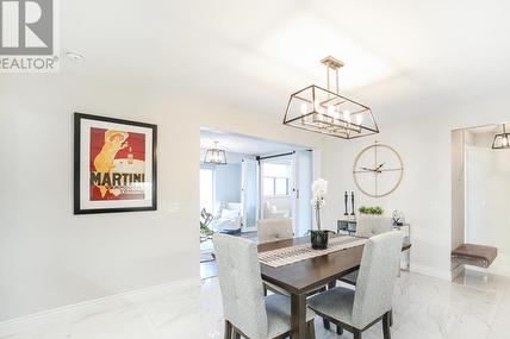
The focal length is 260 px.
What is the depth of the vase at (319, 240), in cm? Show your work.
Edge pixels: (319, 229), (319, 249)
Real size: about 18.1 cm
Size in the image = 249 - 229 = 20 px
Distance from the camera = focal length * real size / size in the image = 260 * 18.1 / 20 = 235.3 cm
